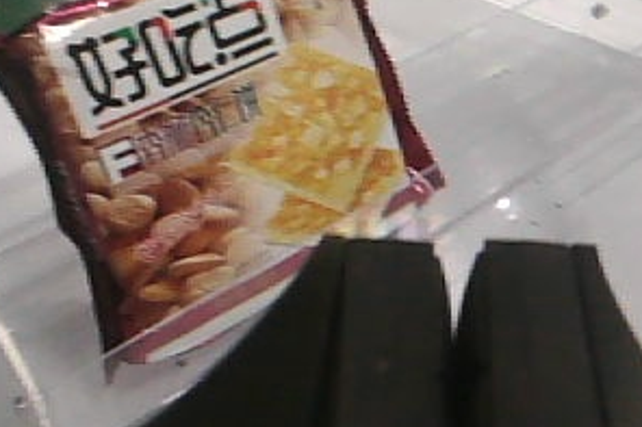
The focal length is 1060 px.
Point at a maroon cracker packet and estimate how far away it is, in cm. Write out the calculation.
Pixel: (213, 113)
Edges: (56, 206), (391, 65)
Apparent size = sqrt((391 - 56)^2 + (206 - 65)^2) = 363 px
Real size ≈ 13.6 cm
Depth = focal length * real size / apparent size = 1060 * 13.6 / 363 = 39.7 cm
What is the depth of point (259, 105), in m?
0.375
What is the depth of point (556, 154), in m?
0.482
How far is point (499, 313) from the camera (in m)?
0.098
